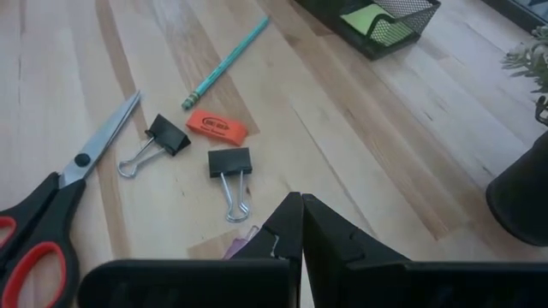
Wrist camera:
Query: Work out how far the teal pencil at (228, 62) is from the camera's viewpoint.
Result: Approximately 29.4 centimetres.
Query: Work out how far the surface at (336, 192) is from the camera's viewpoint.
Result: Approximately 23.0 centimetres.
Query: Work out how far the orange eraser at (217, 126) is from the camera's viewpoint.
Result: Approximately 24.1 centimetres.
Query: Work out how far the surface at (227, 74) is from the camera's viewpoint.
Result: Approximately 28.7 centimetres.
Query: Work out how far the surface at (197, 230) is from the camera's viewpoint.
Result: Approximately 19.6 centimetres.
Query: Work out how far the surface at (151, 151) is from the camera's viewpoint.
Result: Approximately 22.5 centimetres.
